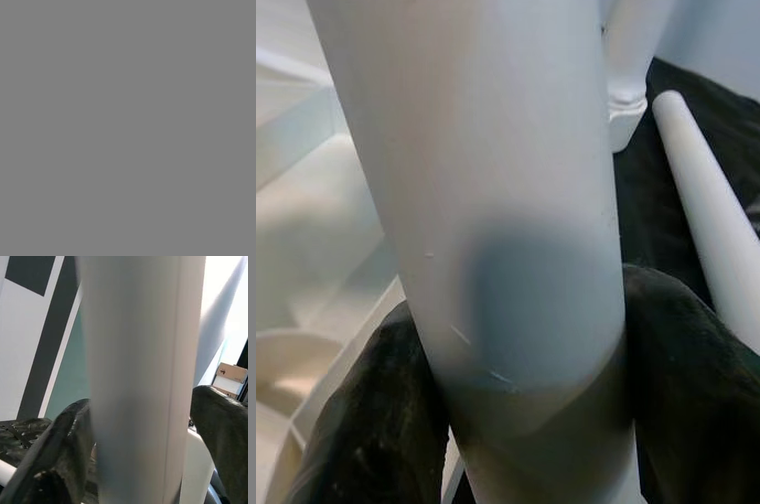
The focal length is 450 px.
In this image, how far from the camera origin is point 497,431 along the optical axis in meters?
0.071

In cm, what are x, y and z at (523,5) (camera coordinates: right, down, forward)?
(0.2, -2.8, 5.1)

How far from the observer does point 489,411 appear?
6.9 cm

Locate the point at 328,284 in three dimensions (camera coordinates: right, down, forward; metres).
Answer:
(-0.097, 0.018, 0.238)

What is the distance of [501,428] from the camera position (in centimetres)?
7.0

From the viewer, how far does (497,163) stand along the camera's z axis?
5.5cm

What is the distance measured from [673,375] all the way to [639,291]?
0.053 ft

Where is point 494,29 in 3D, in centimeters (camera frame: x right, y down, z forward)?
(-0.2, -2.5, 5.0)

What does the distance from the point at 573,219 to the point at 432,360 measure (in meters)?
0.031

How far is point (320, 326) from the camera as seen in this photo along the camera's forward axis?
0.217 m

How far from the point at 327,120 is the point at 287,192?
0.076 metres

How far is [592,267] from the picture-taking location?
62 mm

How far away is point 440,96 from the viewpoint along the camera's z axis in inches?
2.05

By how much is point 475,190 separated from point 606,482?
0.188 feet

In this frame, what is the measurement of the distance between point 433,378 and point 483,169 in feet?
0.117

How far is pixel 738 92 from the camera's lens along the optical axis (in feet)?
1.852

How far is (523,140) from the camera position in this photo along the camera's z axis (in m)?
0.055
